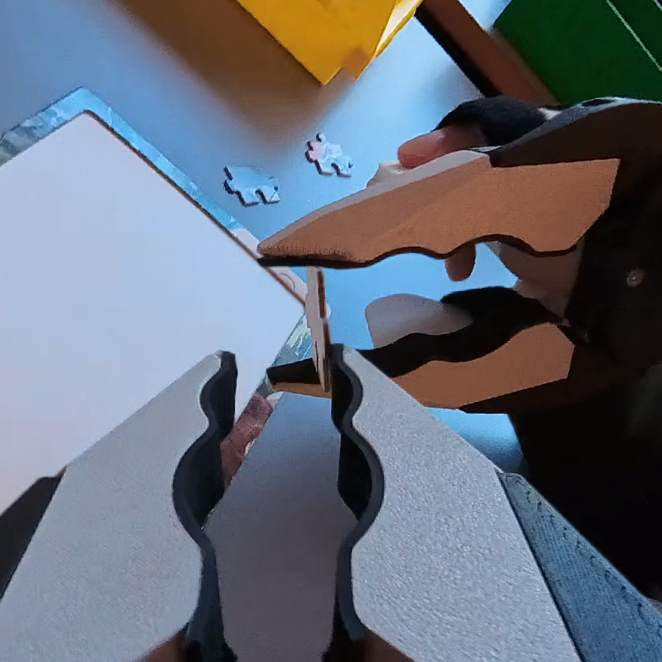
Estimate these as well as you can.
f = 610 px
Q: distance camera the white-centred puzzle tray @ (2,353)
Answer in millimeters.
A: 285 mm
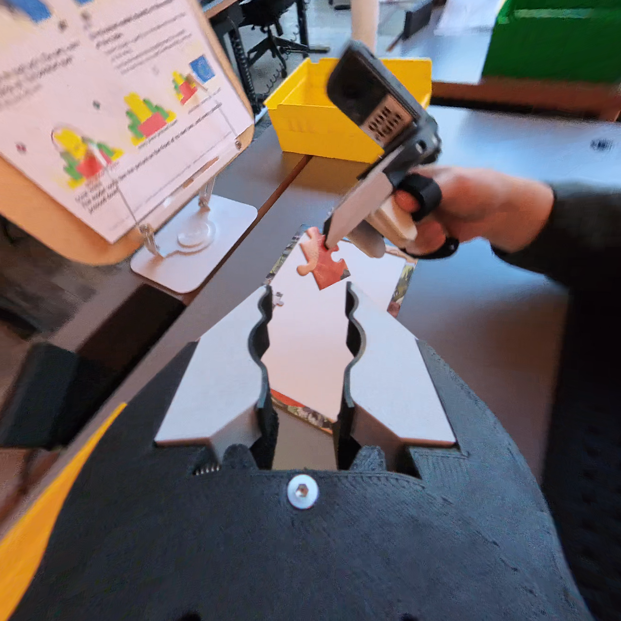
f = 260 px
Q: distance camera the instruction board @ (110,111)
Answer in millimeters.
A: 286 mm
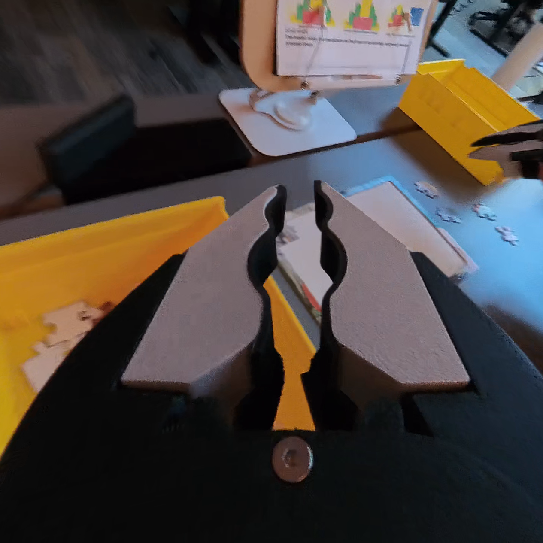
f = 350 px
Q: distance camera the yellow bin @ (69,252)
Answer in millimeters.
A: 296 mm
